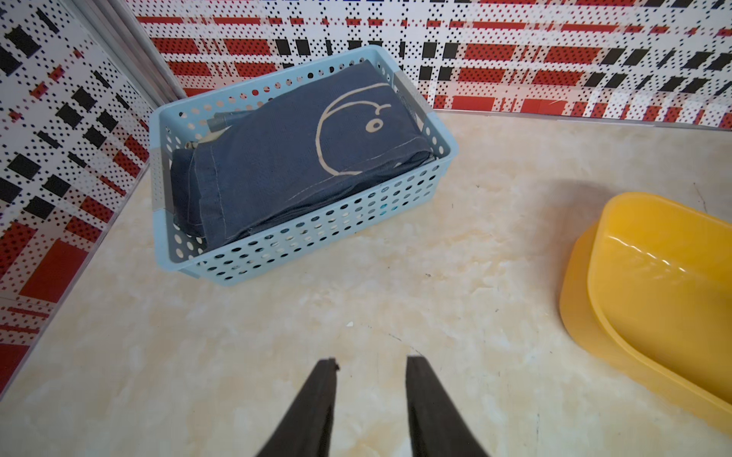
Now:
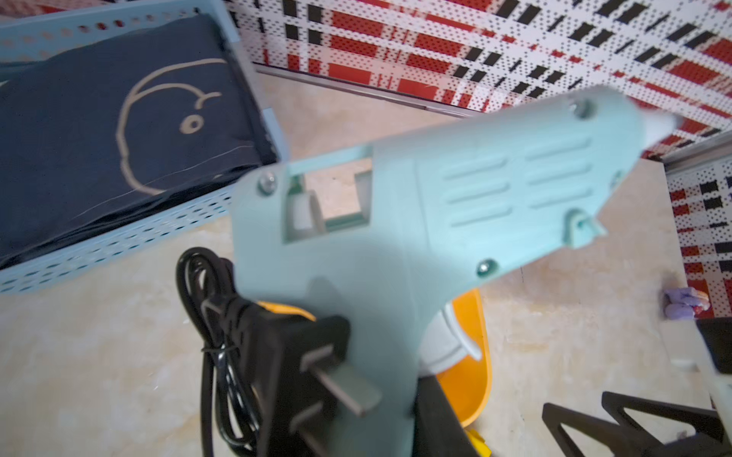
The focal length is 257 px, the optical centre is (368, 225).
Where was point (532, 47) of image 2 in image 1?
[691, 31]
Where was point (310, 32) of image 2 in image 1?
[442, 69]
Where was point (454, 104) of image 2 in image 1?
[586, 115]
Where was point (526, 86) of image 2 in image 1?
[681, 80]
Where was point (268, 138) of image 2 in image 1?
[431, 139]
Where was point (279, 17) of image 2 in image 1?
[417, 61]
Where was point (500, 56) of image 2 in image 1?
[646, 52]
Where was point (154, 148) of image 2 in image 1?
[345, 146]
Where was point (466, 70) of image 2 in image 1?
[601, 76]
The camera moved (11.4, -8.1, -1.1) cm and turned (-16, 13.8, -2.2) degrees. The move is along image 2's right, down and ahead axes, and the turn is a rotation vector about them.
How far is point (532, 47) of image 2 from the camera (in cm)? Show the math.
In image 1: (691, 31)
Lens distortion: small, but non-square pixels can throw off triangulation
Estimated depth ≈ 34.7 cm
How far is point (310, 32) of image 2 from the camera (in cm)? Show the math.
In image 1: (442, 69)
Lens distortion: small, but non-square pixels can throw off triangulation
Estimated depth ≈ 34.7 cm
